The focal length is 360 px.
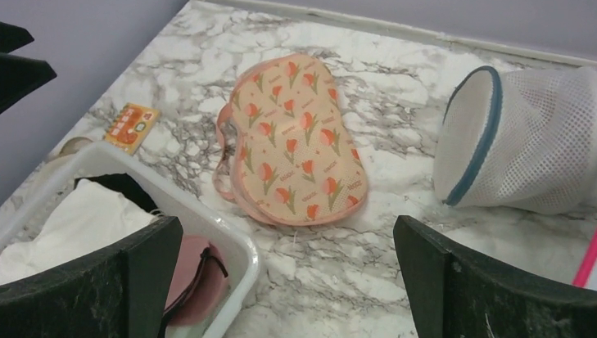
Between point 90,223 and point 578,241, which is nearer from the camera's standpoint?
point 578,241

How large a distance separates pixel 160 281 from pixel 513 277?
0.11m

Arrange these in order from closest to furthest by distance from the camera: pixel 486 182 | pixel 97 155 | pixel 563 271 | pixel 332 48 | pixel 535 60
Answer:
pixel 486 182
pixel 563 271
pixel 97 155
pixel 535 60
pixel 332 48

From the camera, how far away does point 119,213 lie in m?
0.46

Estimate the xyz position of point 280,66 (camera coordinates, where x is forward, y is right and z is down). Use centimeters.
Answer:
(62.1, -3.1, -17.7)

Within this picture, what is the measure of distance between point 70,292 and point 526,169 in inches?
15.32

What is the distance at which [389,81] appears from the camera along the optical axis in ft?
1.93

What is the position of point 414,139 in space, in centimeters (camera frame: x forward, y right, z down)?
(52.2, 17.1, -4.3)

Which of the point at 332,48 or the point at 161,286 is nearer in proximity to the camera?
the point at 161,286

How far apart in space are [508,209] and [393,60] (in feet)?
1.01

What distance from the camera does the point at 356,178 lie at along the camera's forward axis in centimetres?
48.7

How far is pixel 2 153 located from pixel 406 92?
735 mm

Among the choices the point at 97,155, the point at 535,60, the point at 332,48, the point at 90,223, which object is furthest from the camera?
the point at 332,48

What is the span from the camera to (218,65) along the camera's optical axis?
27.75 inches

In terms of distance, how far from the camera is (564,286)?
0.08 m

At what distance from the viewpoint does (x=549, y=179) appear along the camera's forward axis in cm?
34.0

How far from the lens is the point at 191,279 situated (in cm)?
39.1

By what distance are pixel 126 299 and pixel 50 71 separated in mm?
247

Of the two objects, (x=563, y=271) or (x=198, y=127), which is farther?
(x=198, y=127)

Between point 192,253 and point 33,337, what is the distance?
366mm

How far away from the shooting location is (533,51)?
551mm

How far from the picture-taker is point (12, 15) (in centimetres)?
61.2

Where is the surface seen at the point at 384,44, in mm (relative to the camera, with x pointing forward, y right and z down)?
(634, 153, -221)
